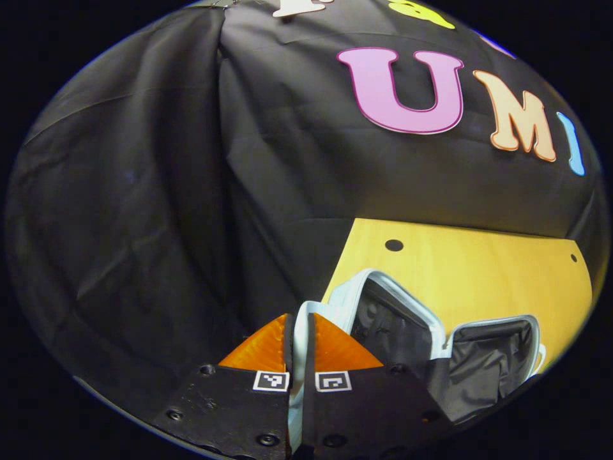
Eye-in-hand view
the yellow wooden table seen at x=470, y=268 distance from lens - 40.5 centimetres
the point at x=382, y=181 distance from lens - 55.8 centimetres
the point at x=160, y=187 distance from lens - 37.6 centimetres
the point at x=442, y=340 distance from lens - 22.6 centimetres
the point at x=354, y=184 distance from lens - 59.8 centimetres
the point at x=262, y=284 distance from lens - 77.6 centimetres
